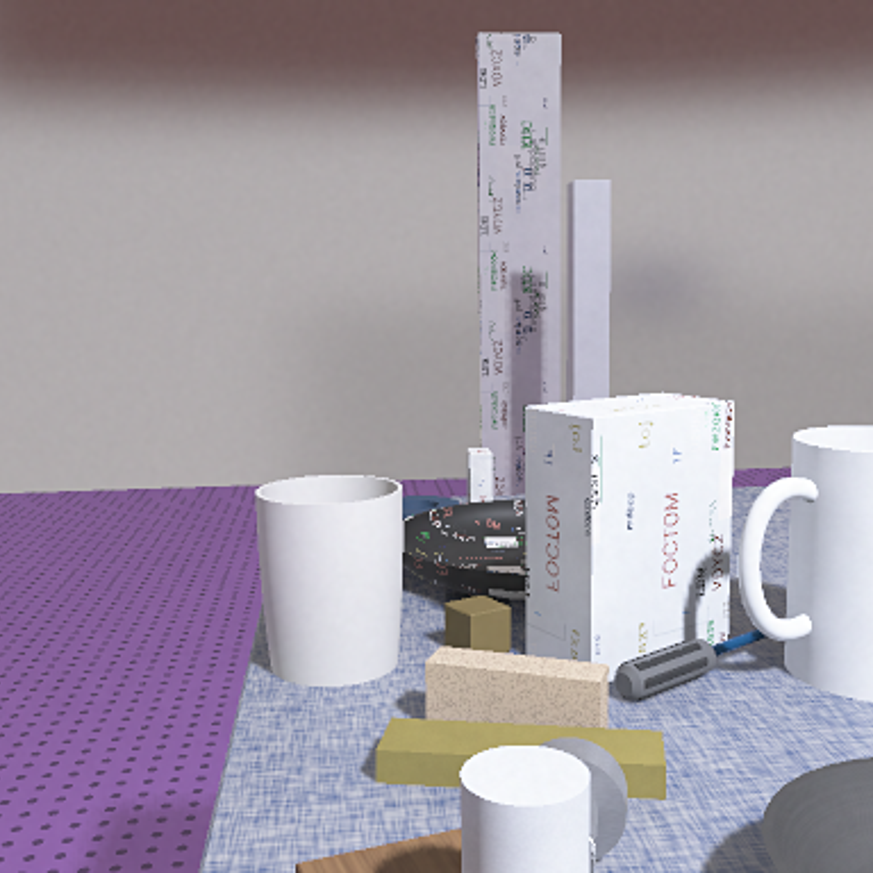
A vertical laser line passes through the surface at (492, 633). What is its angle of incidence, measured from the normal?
Approximately 90°
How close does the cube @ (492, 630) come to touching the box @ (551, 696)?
Approximately 6.1 centimeters
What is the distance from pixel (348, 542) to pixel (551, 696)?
Approximately 12.0 centimeters
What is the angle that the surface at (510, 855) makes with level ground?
Approximately 90°
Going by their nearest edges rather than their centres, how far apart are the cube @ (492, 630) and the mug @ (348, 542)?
Approximately 2.5 centimeters
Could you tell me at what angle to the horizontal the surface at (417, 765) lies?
Approximately 89°
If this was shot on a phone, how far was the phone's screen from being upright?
Approximately 9°
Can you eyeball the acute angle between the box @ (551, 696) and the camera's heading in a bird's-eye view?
Approximately 70°
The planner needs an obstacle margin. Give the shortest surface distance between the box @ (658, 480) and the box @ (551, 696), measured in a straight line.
Approximately 4.4 centimeters
